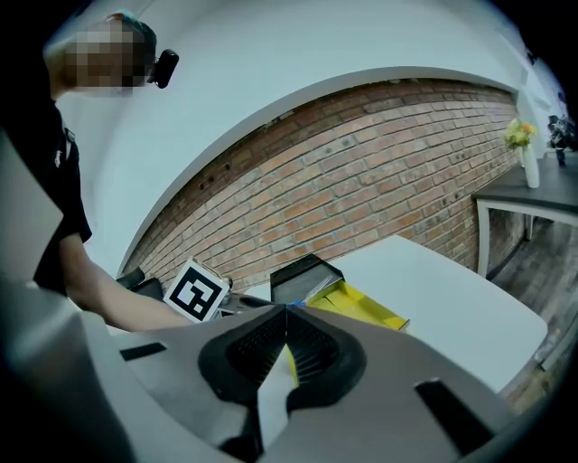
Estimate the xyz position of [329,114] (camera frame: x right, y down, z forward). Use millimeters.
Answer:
(173, -524, 470)

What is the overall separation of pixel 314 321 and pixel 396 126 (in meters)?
0.793

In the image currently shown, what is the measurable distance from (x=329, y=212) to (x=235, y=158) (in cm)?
51.1

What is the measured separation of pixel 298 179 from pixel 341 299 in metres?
0.479

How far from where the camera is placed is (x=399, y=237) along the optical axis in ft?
1.552

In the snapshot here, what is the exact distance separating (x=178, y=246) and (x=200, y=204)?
36.8 cm

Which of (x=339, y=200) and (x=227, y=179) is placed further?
(x=227, y=179)

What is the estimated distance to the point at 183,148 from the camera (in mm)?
480

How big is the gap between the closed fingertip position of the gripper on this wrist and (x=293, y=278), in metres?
0.358

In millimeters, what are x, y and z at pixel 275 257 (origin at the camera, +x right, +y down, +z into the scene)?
(-66, 110, 650)

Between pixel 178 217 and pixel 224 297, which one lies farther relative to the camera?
pixel 178 217

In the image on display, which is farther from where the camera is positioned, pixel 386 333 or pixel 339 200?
pixel 339 200

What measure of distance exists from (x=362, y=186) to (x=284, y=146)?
14.99 inches

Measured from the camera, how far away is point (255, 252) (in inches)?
26.28

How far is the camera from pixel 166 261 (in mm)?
841

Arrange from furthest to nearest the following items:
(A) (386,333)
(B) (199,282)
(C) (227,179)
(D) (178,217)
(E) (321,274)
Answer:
(D) (178,217) > (C) (227,179) > (E) (321,274) > (B) (199,282) > (A) (386,333)

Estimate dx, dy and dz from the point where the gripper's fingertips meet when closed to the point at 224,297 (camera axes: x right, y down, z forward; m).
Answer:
(-0.082, 0.033, 0.061)

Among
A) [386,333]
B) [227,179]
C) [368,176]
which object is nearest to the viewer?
[386,333]

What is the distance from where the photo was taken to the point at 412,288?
0.785 ft

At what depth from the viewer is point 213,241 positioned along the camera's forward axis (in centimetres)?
70.5

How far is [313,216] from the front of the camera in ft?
1.901

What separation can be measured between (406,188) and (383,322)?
56.6 centimetres

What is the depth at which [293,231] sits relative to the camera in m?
0.610

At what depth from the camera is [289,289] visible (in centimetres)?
39.3

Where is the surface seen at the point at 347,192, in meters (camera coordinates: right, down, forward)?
(0.241, -0.177, 0.532)

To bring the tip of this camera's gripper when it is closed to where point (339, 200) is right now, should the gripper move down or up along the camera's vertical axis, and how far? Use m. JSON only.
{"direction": "up", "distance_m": 0.197}

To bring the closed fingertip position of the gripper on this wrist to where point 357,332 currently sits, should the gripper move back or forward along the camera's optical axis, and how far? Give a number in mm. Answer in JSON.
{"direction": "back", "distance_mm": 45}
